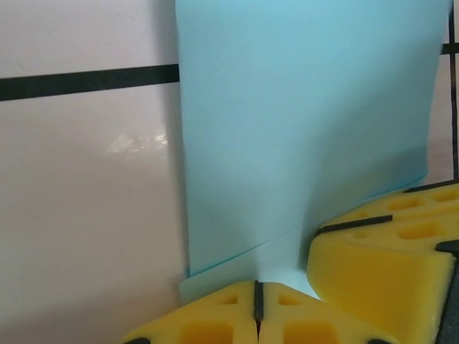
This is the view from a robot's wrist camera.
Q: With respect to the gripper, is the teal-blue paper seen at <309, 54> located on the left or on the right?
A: Right
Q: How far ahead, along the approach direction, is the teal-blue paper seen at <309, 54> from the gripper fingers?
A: About 0.032 m
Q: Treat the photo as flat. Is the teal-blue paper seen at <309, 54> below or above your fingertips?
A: Above
